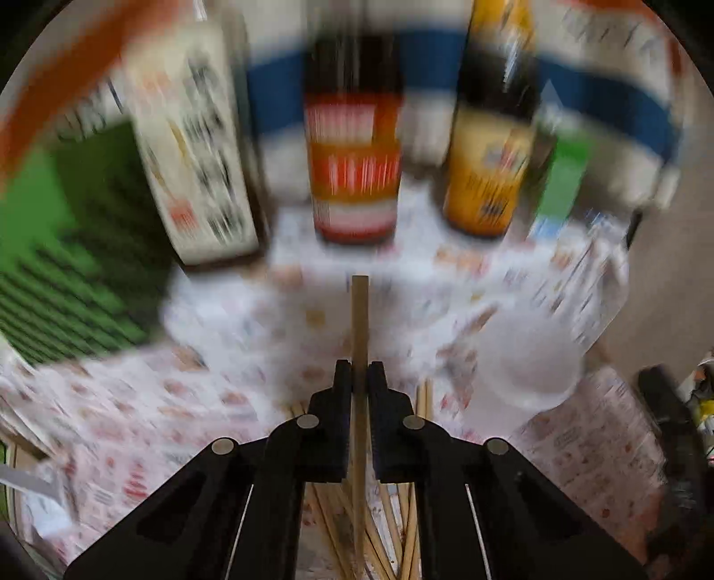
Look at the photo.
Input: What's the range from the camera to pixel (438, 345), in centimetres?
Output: 26.0 centimetres
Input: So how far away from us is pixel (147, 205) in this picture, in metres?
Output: 0.142 metres
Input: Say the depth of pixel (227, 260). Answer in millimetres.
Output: 174 millimetres
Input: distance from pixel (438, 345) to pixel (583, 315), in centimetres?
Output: 30.3 centimetres
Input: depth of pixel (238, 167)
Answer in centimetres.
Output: 13.6 centimetres
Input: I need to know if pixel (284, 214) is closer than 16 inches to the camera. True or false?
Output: True
